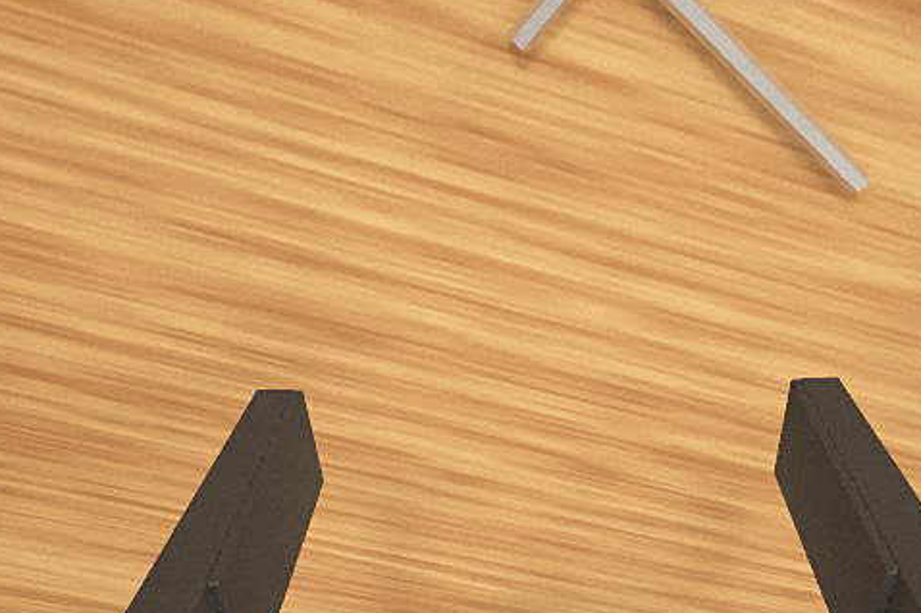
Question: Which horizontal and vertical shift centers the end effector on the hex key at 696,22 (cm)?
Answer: 3.0 to the right and 5.7 up

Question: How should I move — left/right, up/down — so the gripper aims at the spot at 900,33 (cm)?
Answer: 7.5 to the right and 5.4 up

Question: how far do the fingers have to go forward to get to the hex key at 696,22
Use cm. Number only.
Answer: 5.9

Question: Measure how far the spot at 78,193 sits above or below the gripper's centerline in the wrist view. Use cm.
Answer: 1.9 up

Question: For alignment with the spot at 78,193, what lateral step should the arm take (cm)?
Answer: 10.9 to the left

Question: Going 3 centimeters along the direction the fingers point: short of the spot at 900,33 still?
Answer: yes

